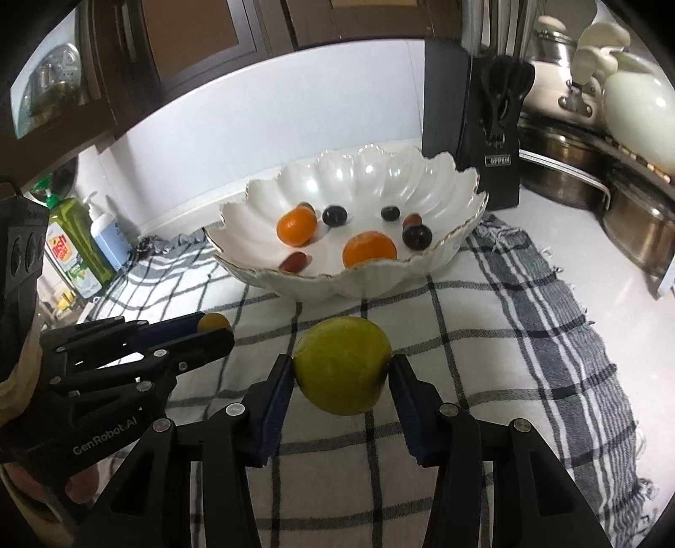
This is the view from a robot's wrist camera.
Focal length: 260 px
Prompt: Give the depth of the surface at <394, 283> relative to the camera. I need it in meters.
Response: 0.180 m.

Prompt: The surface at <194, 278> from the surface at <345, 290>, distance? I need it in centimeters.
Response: 24.0 cm.

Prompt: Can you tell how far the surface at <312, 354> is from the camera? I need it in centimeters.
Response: 10.9 cm.

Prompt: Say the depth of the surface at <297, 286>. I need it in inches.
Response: 6.7 in.

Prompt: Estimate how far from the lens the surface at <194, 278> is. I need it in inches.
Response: 12.2 in.

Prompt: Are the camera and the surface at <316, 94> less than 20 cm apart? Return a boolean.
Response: False

